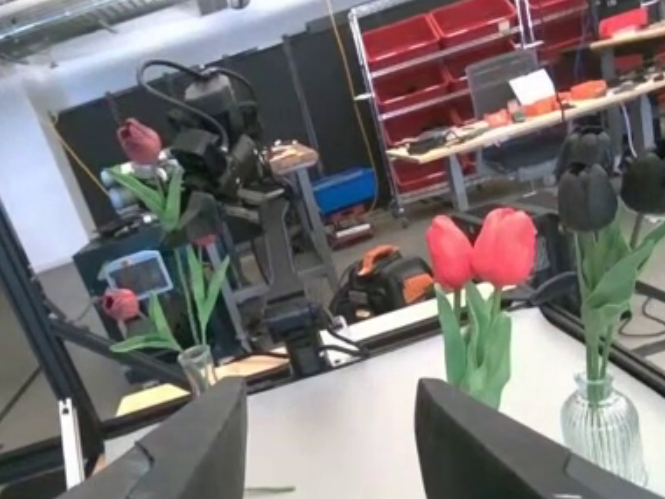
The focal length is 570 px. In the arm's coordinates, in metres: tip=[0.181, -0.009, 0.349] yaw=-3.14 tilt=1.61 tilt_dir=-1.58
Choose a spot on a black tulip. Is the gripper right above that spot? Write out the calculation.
Black tulip: at (587, 196)
Where the gripper would land: below the image
Error right in the image ≈ 0.172 m
Error up in the image ≈ 0.262 m
Image right, in the arm's axes = (cos(yaw), sin(yaw)) = (cos(-3.14), sin(-3.14)) = (-1.000, -0.002)
Image up, in the arm's axes = (-sin(yaw), cos(yaw)) = (0.002, -1.000)
Move = error right × image right + error up × image up = 0.172 × (-1.000, -0.002) + 0.262 × (0.002, -1.000) = (-0.171, -0.262) m
New position = tip + move = (0.181, -0.009) + (-0.171, -0.262) = (0.010, -0.271) m
Distance to move = √((-0.171)² + (-0.262)²) = 0.313 m
Lined up (within 0.02 m)? 0.313 ≥ 0.02, so no
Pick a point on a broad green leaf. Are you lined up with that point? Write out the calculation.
Broad green leaf: at (447, 319)
Where the gripper would land: below the image
Error right in the image ≈ 0.064 m
Error up in the image ≈ 0.242 m
Image right, in the arm's axes = (cos(yaw), sin(yaw)) = (cos(-3.14), sin(-3.14)) = (-1.000, -0.002)
Image up, in the arm's axes = (-sin(yaw), cos(yaw)) = (0.002, -1.000)
Move = error right × image right + error up × image up = 0.064 × (-1.000, -0.002) + 0.242 × (0.002, -1.000) = (-0.064, -0.242) m
New position = tip + move = (0.181, -0.009) + (-0.064, -0.242) = (0.117, -0.251) m
Distance to move = √((-0.064)² + (-0.242)²) = 0.250 m
Lined up (within 0.02 m)? 0.250 ≥ 0.02, so no
